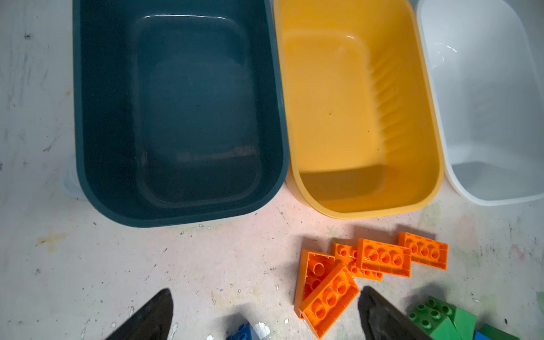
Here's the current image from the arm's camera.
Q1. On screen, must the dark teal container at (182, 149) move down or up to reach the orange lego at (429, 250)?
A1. Down.

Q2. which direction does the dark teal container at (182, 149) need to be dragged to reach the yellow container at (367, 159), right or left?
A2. Right.

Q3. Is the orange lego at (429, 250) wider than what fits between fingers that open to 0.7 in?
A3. Yes.

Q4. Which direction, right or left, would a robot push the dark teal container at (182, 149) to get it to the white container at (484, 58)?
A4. Right.

